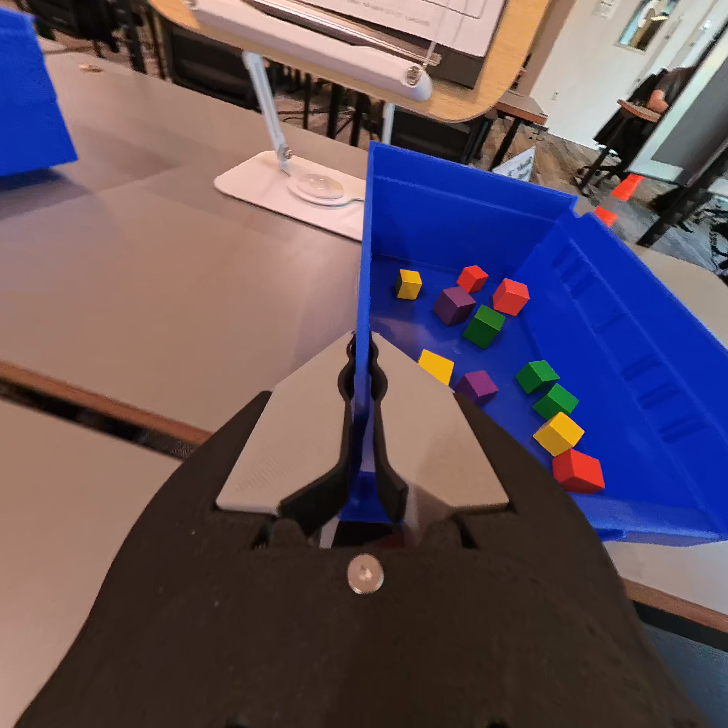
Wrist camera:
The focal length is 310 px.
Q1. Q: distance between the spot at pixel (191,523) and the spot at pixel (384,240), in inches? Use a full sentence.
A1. The direct distance between the spot at pixel (191,523) and the spot at pixel (384,240) works out to 12.4 inches.

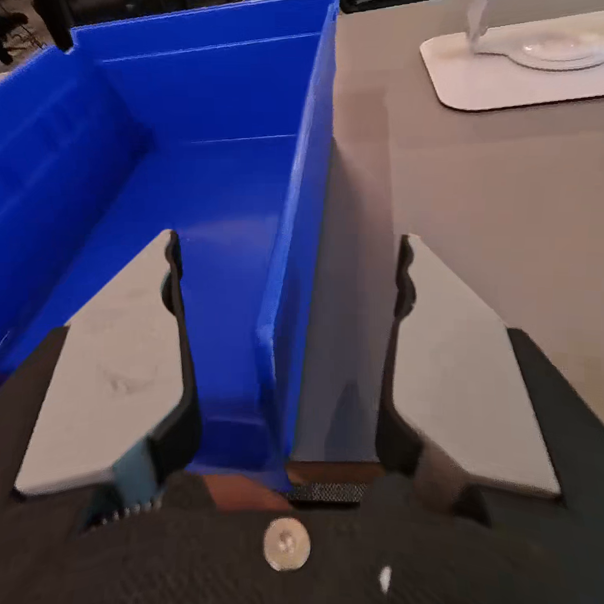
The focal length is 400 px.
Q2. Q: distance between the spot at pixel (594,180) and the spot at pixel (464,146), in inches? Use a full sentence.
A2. The direct distance between the spot at pixel (594,180) and the spot at pixel (464,146) works out to 3.4 inches.

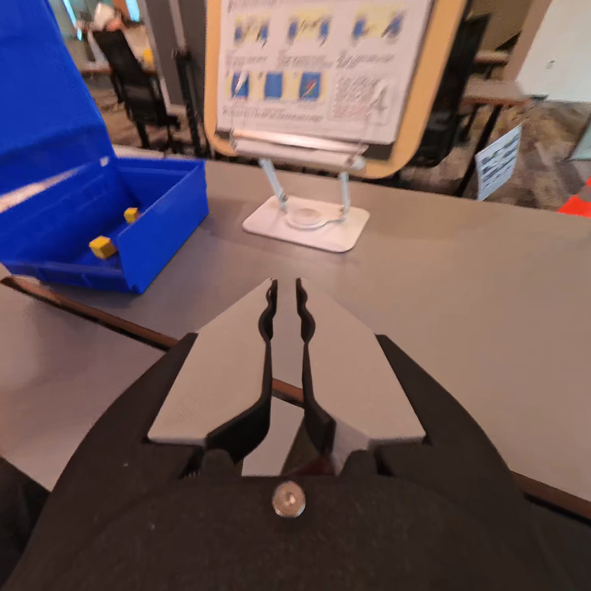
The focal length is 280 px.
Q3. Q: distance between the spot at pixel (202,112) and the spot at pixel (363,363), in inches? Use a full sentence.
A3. The direct distance between the spot at pixel (202,112) and the spot at pixel (363,363) works out to 42.6 inches.

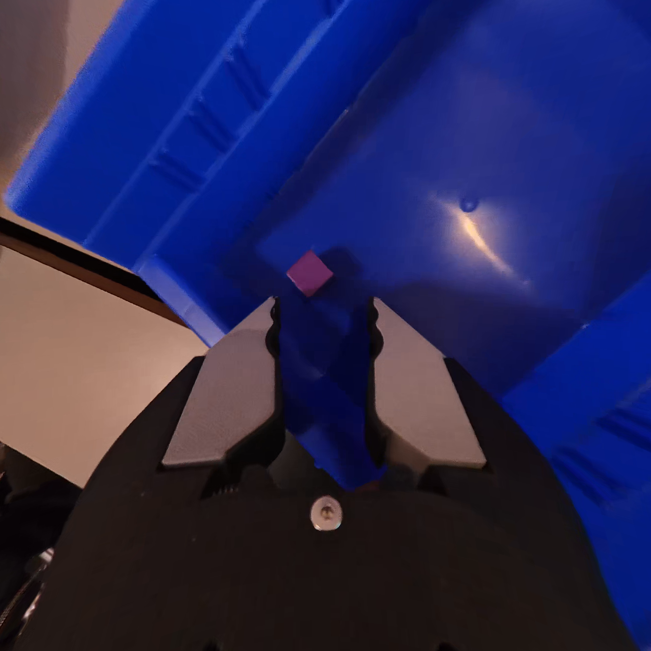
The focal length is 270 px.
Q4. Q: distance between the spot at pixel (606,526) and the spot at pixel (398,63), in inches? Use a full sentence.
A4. The direct distance between the spot at pixel (606,526) and the spot at pixel (398,63) works out to 9.0 inches.

